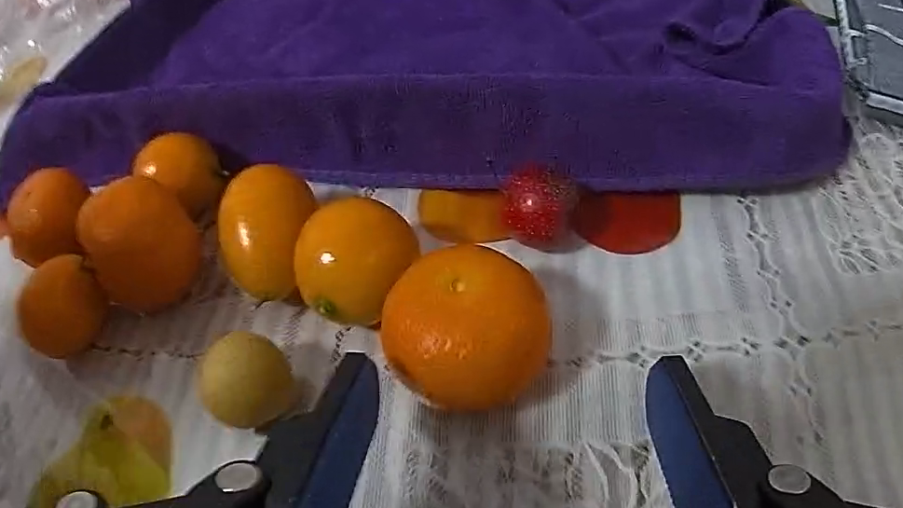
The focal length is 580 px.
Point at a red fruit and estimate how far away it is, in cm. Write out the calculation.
Location: (540, 201)
Edge pixels: (525, 241), (547, 169)
Size in pixels = √((547 - 525)² + (241 - 169)²) = 75 px
Actual size ≈ 2.1 cm
Distance from the camera = focal length × actual size / size in pixels = 580 × 2.1 / 75 = 16.2 cm
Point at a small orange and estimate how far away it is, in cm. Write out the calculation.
Location: (467, 332)
Edge pixels: (407, 271), (529, 383)
Size in pixels = √((529 - 407)² + (383 - 271)²) = 166 px
Actual size ≈ 3.7 cm
Distance from the camera = focal length × actual size / size in pixels = 580 × 3.7 / 166 = 12.9 cm
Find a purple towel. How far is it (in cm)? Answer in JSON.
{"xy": [612, 37], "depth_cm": 22.8}
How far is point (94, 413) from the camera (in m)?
0.134
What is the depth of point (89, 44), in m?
0.227
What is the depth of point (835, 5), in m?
0.227
